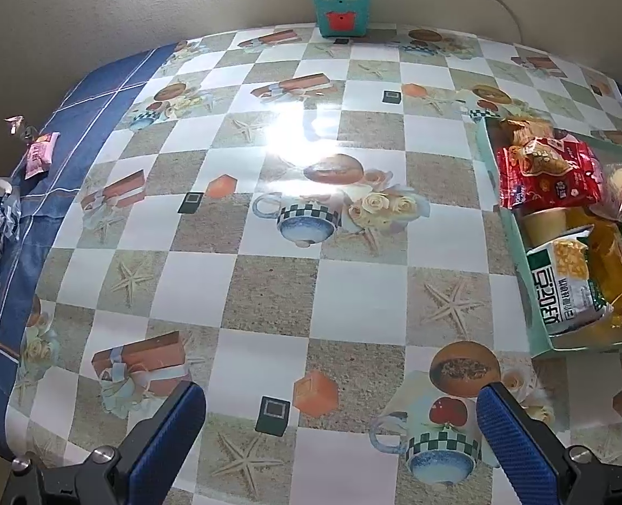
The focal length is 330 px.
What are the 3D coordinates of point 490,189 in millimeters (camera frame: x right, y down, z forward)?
(161, -62, 269)

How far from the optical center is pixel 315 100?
13.85 inches

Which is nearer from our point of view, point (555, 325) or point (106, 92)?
point (555, 325)

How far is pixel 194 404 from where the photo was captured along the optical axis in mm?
99

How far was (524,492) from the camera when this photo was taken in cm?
5.9

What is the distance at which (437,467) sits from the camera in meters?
0.167

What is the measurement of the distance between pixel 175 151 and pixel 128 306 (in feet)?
0.591

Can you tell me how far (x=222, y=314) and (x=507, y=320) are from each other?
0.695 feet

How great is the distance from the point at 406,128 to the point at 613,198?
220mm

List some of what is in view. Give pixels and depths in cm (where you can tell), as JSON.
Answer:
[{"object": "teal container", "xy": [341, 9], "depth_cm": 39.0}, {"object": "small pink packet", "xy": [41, 153]}, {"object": "box", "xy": [541, 341], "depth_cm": 17.7}]

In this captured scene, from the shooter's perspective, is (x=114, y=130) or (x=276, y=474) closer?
(x=276, y=474)

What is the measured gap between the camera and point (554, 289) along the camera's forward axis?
18.6cm

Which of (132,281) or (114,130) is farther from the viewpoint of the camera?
(114,130)

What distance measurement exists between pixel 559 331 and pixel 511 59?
443 mm

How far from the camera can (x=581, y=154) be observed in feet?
0.657

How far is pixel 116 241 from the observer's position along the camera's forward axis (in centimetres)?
28.9

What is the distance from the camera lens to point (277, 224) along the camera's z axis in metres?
0.273

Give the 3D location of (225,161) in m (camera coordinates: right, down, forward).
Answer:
(-0.086, -0.092, 0.318)
